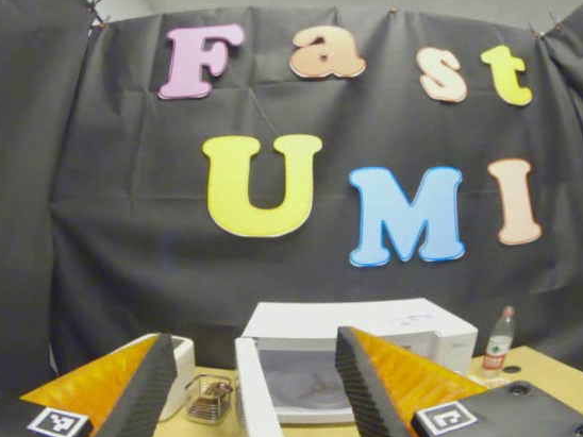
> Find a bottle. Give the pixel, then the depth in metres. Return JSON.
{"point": [499, 341], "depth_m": 0.724}
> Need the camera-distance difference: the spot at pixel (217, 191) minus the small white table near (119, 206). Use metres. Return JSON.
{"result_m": null}
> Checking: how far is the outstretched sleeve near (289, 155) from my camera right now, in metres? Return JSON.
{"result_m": null}
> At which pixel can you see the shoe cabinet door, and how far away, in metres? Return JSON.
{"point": null, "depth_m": null}
